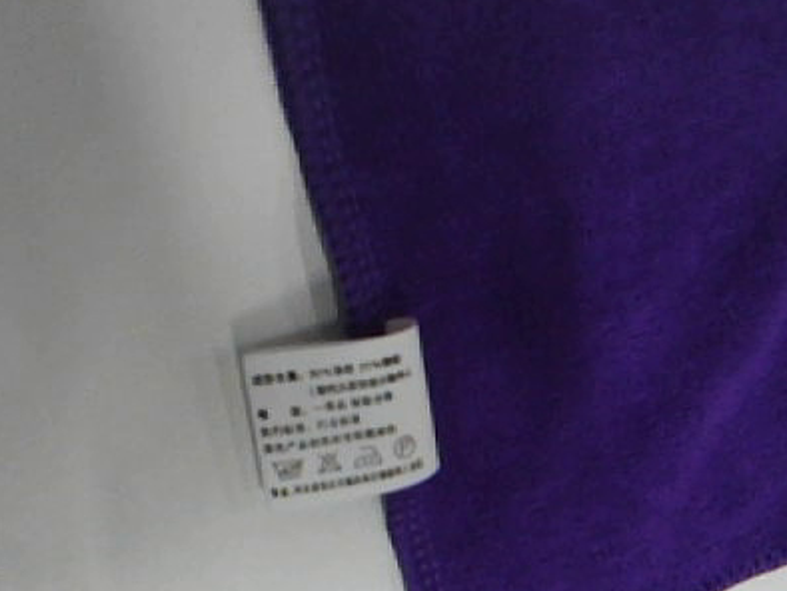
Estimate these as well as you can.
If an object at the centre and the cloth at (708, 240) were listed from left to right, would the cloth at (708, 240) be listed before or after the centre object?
After
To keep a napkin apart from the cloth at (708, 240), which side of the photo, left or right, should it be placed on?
Left
